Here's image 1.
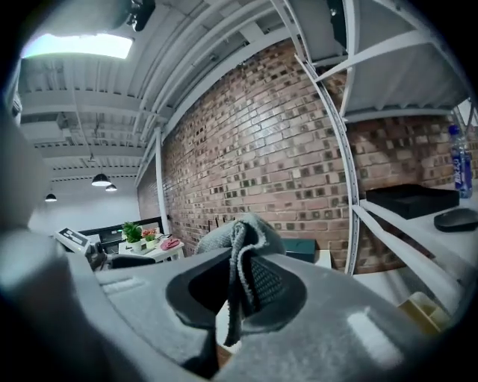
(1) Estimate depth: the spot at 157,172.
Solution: Roughly 148.7 cm.
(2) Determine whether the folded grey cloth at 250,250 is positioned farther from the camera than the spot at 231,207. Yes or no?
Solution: No
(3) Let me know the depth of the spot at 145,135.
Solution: That's 164.1 cm.
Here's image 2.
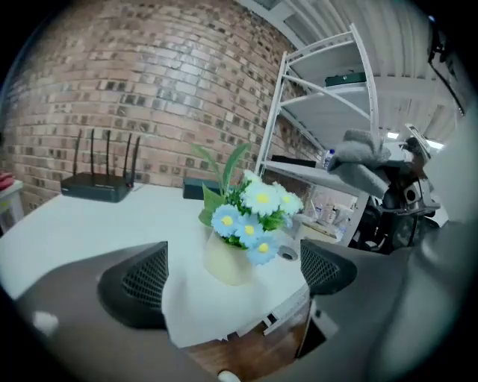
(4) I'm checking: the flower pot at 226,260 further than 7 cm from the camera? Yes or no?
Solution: Yes
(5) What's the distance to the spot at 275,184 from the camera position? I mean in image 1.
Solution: About 65.9 cm from the camera.
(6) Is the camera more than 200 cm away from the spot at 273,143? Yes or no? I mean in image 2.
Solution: No
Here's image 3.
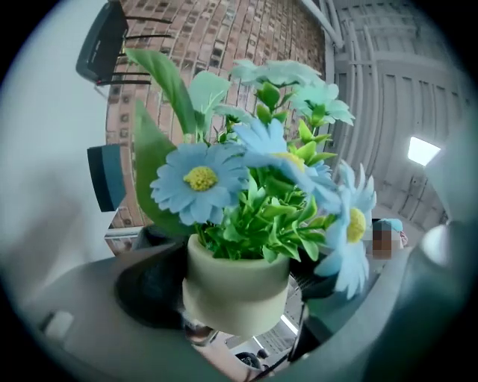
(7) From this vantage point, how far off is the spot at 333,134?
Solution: Somewhere near 127.5 cm.
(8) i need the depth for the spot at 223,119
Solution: 51.7 cm from the camera.
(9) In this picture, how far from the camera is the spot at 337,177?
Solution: Somewhere near 101.5 cm.
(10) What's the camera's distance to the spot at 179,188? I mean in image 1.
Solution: Looks like 139.8 cm.
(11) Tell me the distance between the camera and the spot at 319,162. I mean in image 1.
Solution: It's roughly 50.5 cm from the lens.
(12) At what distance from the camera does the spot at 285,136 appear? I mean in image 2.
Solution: Roughly 82.4 cm.
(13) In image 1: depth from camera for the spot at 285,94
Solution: 55.8 cm from the camera.
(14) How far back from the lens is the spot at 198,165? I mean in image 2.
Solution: 57.8 cm or so.
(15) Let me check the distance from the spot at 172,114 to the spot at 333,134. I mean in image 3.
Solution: It comes to 195.7 cm.
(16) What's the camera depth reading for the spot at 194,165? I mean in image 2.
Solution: 56.8 cm or so.
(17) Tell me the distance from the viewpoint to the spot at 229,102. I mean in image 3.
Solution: Somewhere near 49.0 cm.
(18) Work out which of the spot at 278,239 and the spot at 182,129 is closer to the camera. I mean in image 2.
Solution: Looks like the spot at 278,239.
